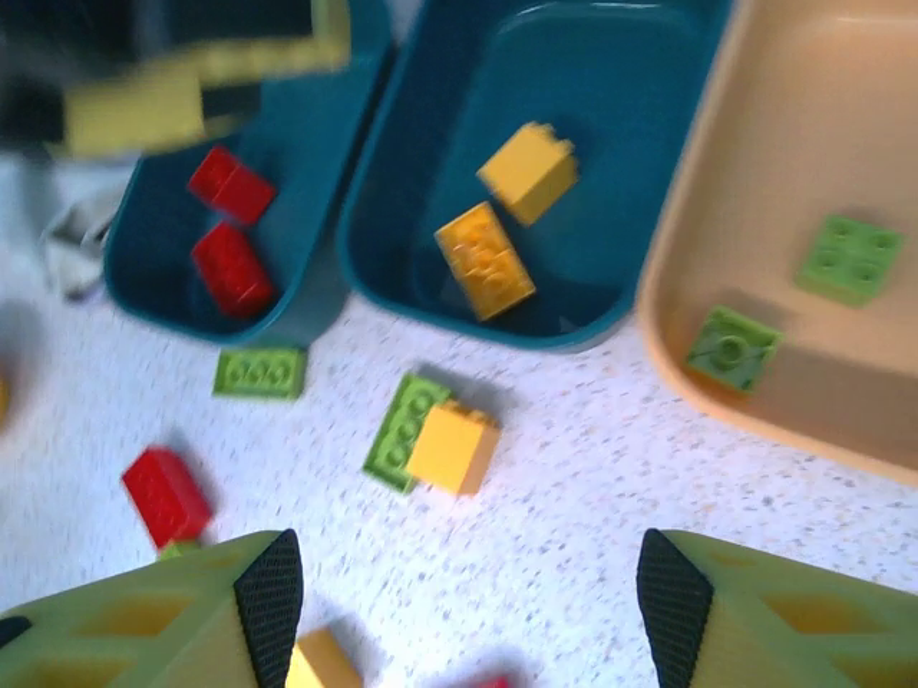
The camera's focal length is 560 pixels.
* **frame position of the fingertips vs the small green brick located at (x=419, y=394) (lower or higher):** lower
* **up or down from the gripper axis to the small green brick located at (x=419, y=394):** down
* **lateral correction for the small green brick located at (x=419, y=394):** left
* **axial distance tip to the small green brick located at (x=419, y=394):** 209 millimetres
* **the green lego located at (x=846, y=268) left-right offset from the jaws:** right 171 millimetres
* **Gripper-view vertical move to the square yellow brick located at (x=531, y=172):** up
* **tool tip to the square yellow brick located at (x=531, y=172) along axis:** 246 millimetres
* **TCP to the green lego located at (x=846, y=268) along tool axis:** 172 millimetres
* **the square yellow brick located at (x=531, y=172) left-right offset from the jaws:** right 35 millimetres
